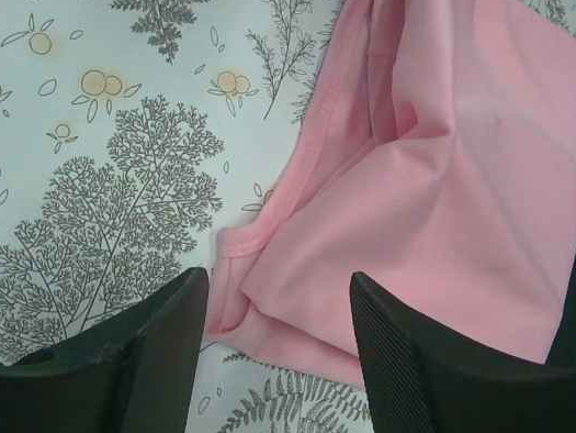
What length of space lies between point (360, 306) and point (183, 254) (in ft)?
0.326

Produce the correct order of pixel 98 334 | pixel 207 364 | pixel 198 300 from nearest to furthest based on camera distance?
pixel 98 334
pixel 198 300
pixel 207 364

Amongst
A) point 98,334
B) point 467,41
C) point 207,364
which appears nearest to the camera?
point 98,334

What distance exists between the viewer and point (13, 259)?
0.549ft

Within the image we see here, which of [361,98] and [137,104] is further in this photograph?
[361,98]

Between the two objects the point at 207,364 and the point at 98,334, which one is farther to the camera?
the point at 207,364

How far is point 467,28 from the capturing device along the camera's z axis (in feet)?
0.835

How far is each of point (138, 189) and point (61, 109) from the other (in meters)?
0.044

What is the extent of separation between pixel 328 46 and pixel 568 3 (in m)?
0.224

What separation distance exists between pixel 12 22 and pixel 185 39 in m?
0.069

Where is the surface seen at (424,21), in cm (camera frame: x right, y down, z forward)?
(6.0, -8.5, 19.1)

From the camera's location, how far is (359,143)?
0.788ft

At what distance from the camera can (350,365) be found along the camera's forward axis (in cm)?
22.6

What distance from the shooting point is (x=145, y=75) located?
0.191 metres

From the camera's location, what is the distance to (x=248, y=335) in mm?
196

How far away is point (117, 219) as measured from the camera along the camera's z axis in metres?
0.185

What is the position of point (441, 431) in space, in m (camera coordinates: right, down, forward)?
(0.023, 0.032, 0.064)

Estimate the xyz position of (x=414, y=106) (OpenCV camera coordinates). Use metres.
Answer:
(0.053, -0.046, 0.182)

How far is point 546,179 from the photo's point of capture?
251 mm

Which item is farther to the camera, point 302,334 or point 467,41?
point 467,41

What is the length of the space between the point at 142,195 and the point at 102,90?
0.154 feet

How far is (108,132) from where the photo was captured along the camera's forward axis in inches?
7.23

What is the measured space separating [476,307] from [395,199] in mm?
102
